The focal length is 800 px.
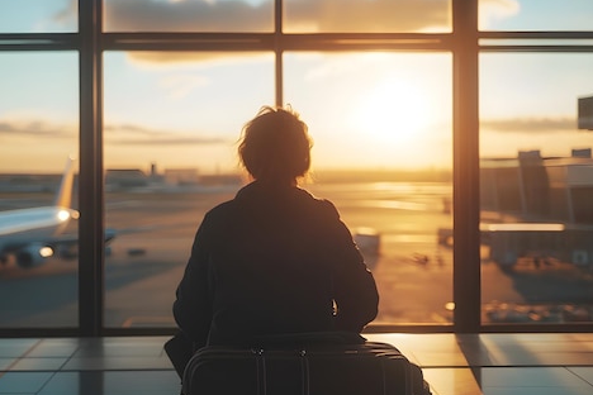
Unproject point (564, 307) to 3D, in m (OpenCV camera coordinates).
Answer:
(2.35, 0.96, 7.09)

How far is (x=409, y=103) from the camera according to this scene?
22.9 feet

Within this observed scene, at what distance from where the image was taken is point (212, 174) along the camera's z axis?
6892 millimetres

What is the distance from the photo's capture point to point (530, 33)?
6.95 m

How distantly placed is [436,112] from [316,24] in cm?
130

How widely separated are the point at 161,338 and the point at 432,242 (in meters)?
2.47

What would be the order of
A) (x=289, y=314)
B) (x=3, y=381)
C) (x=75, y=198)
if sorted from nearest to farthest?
1. (x=289, y=314)
2. (x=3, y=381)
3. (x=75, y=198)

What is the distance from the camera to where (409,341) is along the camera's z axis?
21.5 ft

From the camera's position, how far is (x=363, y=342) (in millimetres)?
2230

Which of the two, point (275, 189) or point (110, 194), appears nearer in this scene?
point (275, 189)

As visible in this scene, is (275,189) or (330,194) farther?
(330,194)

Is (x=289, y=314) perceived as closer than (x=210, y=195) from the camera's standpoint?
Yes

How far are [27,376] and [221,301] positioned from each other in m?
3.55

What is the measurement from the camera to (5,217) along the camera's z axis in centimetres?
680

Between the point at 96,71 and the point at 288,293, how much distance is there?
4970 millimetres

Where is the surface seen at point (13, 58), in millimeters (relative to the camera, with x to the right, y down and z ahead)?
(-2413, -1182, 6674)

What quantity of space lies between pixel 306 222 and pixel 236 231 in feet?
0.65

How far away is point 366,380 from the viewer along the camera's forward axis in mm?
2063

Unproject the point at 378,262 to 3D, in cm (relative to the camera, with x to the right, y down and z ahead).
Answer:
(72, 57, 702)

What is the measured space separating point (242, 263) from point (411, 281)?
494cm

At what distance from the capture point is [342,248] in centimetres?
225

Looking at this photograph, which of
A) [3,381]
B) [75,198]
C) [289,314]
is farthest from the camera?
[75,198]

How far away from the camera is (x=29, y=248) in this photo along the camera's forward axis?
6585 mm
